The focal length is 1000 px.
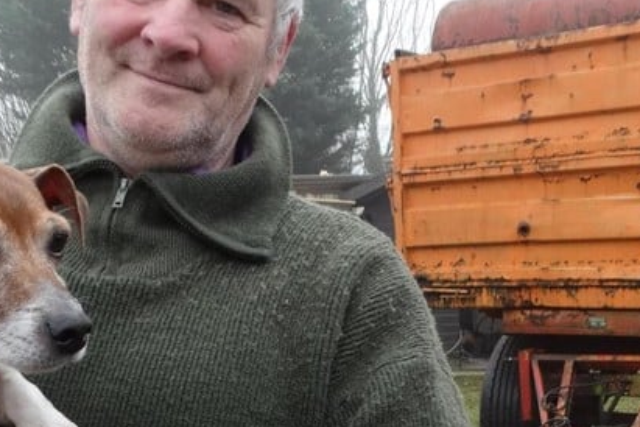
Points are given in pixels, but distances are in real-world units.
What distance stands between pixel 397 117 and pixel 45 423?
471 centimetres

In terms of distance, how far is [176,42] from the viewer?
5.94 feet

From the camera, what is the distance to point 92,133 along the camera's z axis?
199cm

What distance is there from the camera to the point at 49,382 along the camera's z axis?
175cm

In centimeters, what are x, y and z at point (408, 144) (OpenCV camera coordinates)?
(53, -41, 611)

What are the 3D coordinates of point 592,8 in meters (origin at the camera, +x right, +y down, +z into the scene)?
(1.54, -1.15, 5.84)

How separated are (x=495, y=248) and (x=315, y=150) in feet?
54.2

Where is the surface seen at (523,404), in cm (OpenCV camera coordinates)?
(113, 106, 551)

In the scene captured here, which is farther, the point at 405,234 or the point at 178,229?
the point at 405,234

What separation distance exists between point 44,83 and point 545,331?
17161 millimetres

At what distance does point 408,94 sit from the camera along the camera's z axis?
6.08 metres

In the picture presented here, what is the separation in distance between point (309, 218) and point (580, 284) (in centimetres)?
382

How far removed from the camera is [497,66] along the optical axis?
5.78 metres

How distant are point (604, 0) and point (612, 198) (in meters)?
1.18

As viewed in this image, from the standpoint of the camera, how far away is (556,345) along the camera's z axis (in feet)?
19.1

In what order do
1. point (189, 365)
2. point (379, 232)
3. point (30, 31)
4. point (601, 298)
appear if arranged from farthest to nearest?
point (30, 31) → point (601, 298) → point (379, 232) → point (189, 365)

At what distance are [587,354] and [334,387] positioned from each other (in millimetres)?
4188

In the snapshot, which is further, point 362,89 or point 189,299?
point 362,89

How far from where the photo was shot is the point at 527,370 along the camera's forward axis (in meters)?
5.49

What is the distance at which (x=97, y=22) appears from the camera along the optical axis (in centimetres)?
189

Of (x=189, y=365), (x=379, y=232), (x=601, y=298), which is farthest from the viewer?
(x=601, y=298)

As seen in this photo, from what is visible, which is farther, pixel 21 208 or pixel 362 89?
pixel 362 89

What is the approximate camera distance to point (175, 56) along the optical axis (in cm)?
183
